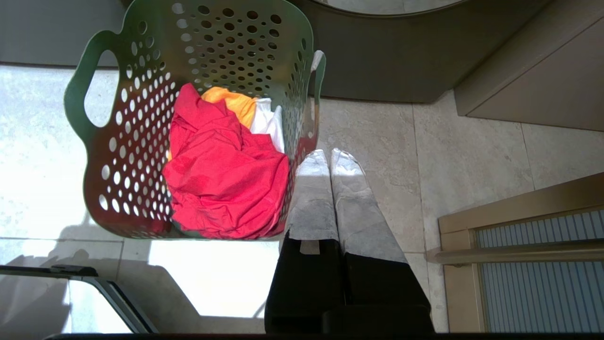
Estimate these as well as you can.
> How far away does the point at (276,225) sit from the point where this was shot? A rough figure will do.
0.60 meters
> Is the point at (438,183) farther from the camera than the point at (259,262)? Reply YES or NO.
YES
> depth from camera for the point at (553,61)
A rough figure will do.
0.61 meters
> At what distance from the camera does the point at (176,300) appear? A rough figure will do.
0.58 meters
> What's the range from the camera to the point at (244,54)? A rough figure will do.
0.60 meters
> Distance of the point at (268,65) from the lens? A rough figure will do.
0.63 meters
> Estimate how far the point at (176,300) lies from the point at (259,262) in the physical scene. A rough figure will do.
0.17 meters
